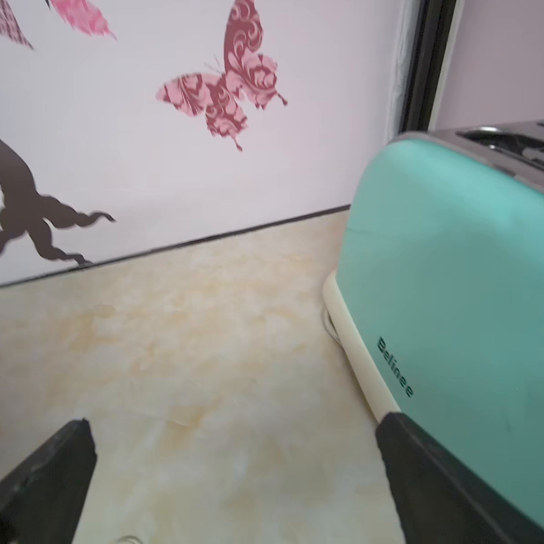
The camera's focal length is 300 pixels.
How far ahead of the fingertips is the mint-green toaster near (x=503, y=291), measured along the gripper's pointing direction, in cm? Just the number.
5.8

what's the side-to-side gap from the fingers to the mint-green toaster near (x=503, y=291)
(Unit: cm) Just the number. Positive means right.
12.2

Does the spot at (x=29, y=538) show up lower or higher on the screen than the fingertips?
lower

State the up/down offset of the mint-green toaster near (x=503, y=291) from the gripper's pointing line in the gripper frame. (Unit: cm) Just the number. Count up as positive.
1.4

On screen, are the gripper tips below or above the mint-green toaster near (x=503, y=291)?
below

